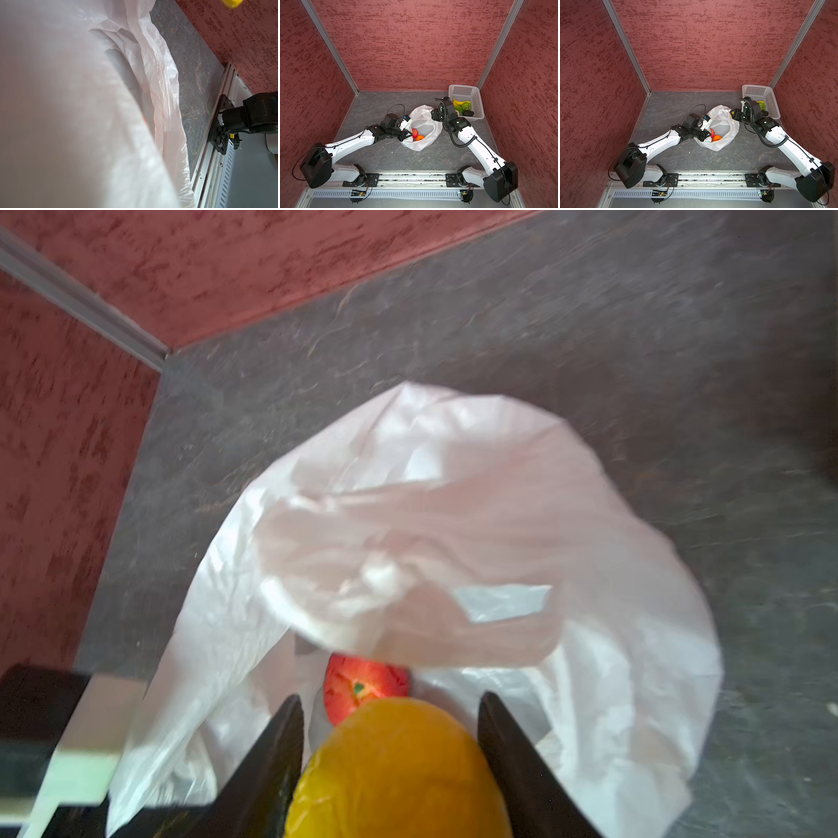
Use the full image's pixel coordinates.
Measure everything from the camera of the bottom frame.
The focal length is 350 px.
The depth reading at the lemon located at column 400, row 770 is 6.8 cm.
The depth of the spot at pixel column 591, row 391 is 32.8 cm.
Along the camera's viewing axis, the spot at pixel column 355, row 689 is 26.6 cm out.
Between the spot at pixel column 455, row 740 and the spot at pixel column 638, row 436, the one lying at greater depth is the spot at pixel column 638, row 436.
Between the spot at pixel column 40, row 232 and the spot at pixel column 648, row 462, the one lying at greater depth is the spot at pixel column 40, row 232.
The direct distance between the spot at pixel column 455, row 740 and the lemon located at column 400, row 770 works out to 1.4 cm.
